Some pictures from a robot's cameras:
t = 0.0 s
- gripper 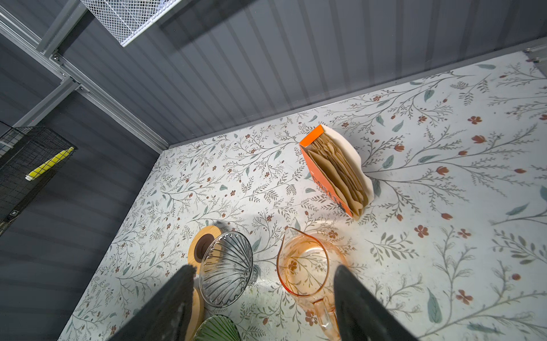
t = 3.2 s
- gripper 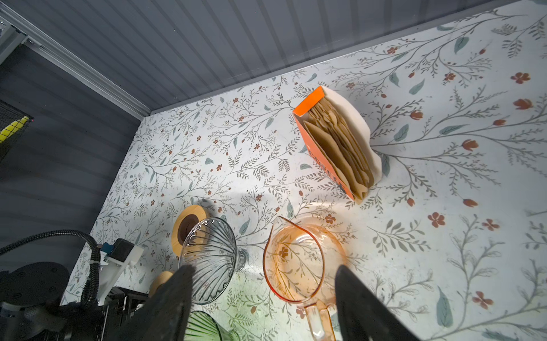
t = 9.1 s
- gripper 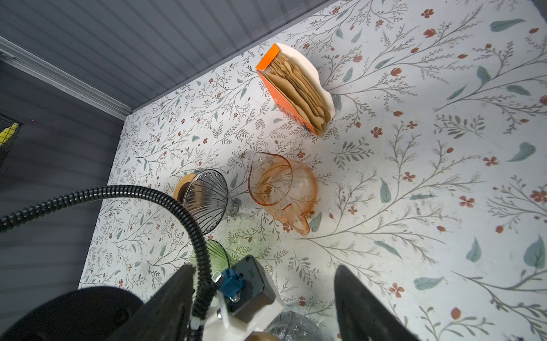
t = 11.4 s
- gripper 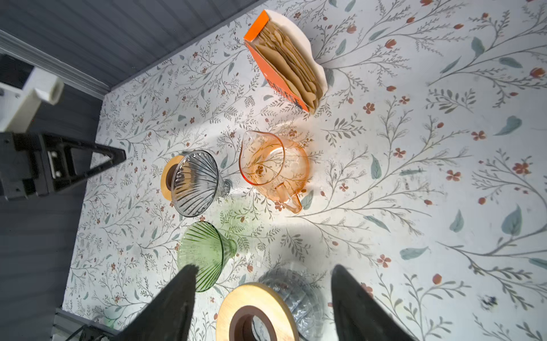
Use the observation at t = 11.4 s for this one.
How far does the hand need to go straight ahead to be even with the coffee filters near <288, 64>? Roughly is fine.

27 centimetres

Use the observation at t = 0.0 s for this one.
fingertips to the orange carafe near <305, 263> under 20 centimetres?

nope

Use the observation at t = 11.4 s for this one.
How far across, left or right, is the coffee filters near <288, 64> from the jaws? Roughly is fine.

right by 4 centimetres

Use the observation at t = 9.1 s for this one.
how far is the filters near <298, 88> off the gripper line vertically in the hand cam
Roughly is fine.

up by 5 centimetres

